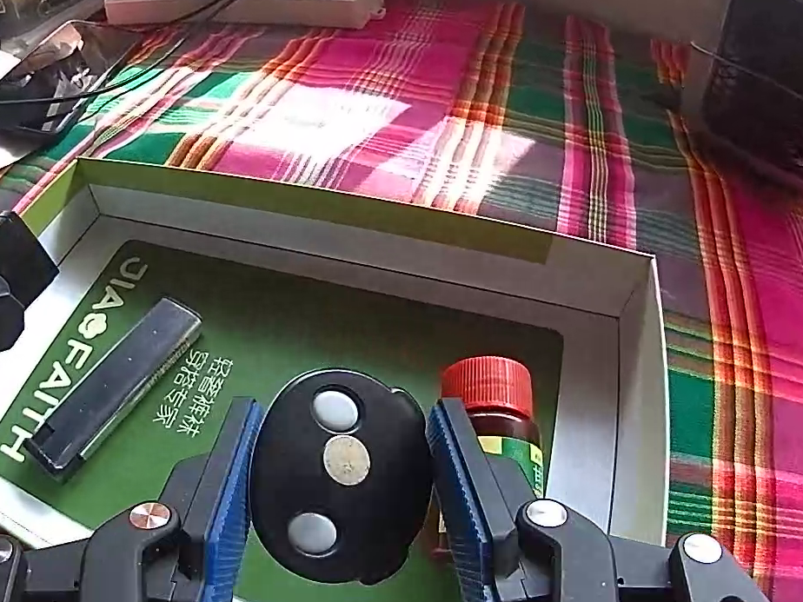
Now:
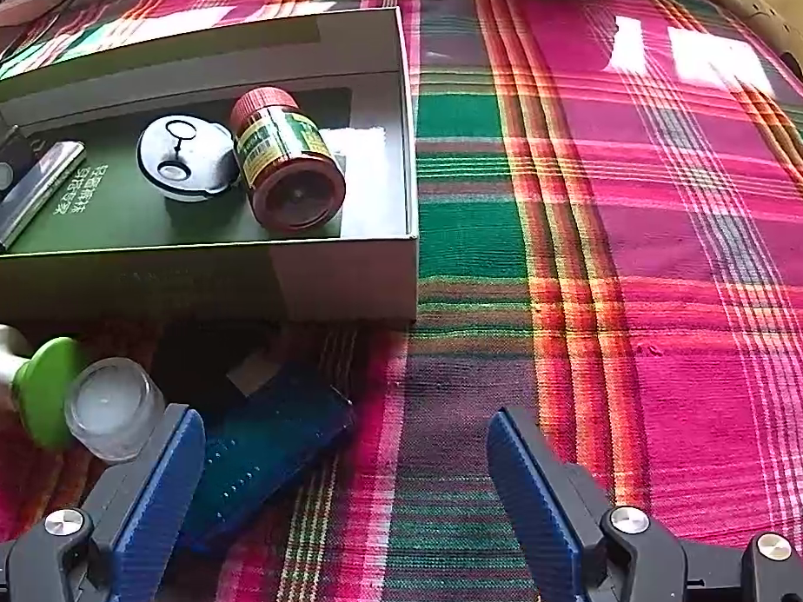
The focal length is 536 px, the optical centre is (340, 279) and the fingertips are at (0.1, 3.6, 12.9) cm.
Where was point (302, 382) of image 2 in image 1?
out of view
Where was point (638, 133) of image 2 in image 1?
out of view
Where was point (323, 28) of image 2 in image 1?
[554, 250]
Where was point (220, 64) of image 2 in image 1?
[405, 246]
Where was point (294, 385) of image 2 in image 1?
out of view
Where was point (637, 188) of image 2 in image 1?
out of view
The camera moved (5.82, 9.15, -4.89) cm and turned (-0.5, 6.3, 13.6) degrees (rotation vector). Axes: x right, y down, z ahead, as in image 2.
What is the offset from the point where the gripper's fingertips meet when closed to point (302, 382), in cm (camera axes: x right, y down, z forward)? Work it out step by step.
Same point in image 1: out of view, so can't triangulate
Estimated depth ≈ 13.5 cm
Right of the camera = (x - centre x) · depth / focal length = (302 - 340) · 13.5 / 536 = -1.0 cm
Down from the camera = (y - centre y) · depth / focal length = (382 - 279) · 13.5 / 536 = 2.6 cm
From the fingertips = (right, down, depth) - fingertips = (-1.0, 2.6, 13.5) - (0.1, 3.6, 12.9) = (-1.1, -1.0, 0.6) cm
Would closing now pinch that exact spot? maybe
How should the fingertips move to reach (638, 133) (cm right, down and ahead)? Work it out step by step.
Same point in image 1: out of view, so can't triangulate
Estimated depth ≈ 20.7 cm
Right of the camera ≈ 13.3 cm
Down from the camera ≈ -6.6 cm
From the fingertips = (right, down, depth) - fingertips = (13.3, -6.6, 20.7) - (0.1, 3.6, 12.9) = (13.2, -10.2, 7.8) cm
Would closing now pinch that exact spot? no
